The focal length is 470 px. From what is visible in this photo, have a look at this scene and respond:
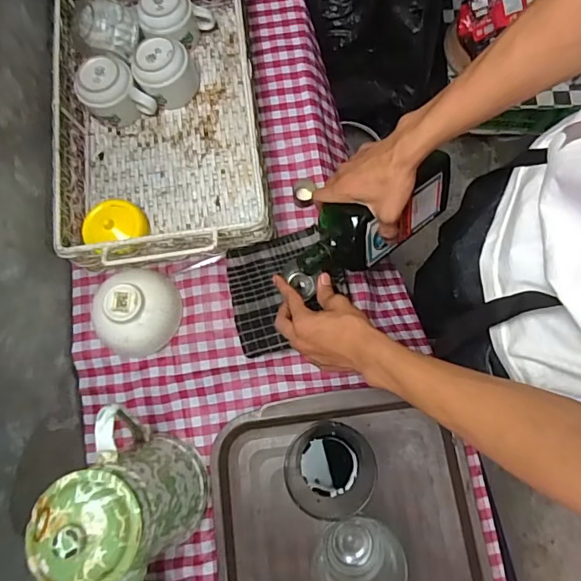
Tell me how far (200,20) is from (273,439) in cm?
59.5

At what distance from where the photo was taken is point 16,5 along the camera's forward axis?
0.564 meters

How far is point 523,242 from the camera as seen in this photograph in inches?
15.81

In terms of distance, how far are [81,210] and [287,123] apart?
303mm

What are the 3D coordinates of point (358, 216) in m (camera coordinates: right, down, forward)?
(0.076, -0.082, 0.514)

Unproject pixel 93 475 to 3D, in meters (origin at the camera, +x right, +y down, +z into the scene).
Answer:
(-0.171, 0.160, 0.421)

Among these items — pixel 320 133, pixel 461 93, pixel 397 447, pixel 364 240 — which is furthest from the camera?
pixel 320 133

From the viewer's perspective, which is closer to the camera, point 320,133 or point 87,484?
point 87,484

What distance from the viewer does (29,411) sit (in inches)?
19.87

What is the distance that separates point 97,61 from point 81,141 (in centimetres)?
11.0

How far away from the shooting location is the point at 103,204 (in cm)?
60.6

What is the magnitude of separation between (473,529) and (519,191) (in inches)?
15.76

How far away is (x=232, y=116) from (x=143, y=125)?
0.126 m

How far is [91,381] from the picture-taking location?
60.1 centimetres

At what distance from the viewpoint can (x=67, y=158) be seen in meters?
0.607

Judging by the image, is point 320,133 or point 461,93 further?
point 320,133

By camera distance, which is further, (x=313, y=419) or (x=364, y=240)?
(x=313, y=419)

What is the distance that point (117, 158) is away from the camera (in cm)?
65.4

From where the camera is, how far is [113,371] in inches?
23.59

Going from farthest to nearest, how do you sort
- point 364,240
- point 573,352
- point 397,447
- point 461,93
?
point 397,447, point 364,240, point 461,93, point 573,352

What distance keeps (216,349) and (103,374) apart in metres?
0.145

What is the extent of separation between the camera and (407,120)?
1.522 feet

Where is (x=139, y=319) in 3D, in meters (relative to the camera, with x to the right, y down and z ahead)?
(-0.177, 0.033, 0.557)
